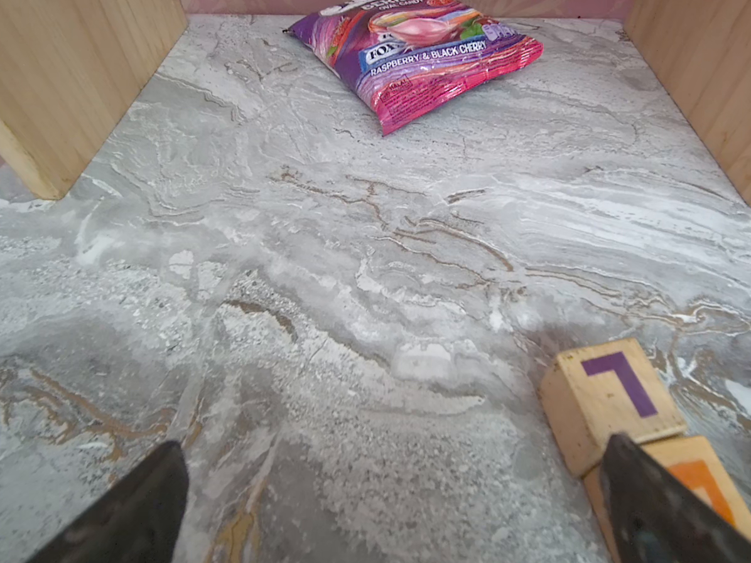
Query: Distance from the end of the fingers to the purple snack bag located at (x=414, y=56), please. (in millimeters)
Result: 216 mm away.
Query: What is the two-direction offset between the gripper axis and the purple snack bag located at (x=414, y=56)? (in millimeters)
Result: Move 11 mm to the right and 54 mm up.
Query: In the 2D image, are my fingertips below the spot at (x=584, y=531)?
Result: No.
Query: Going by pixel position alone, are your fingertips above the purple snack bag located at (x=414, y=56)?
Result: No.
